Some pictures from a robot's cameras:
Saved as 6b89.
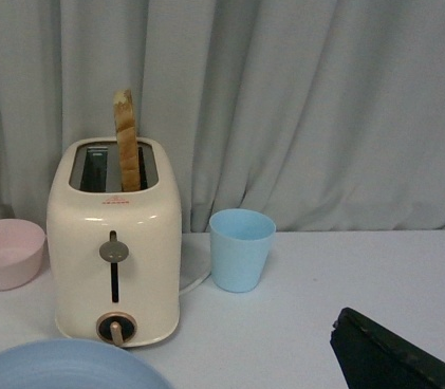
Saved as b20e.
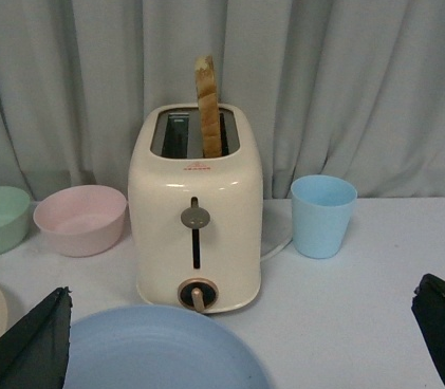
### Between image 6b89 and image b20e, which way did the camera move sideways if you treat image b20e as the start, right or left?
right

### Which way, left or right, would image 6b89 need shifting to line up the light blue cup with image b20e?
right

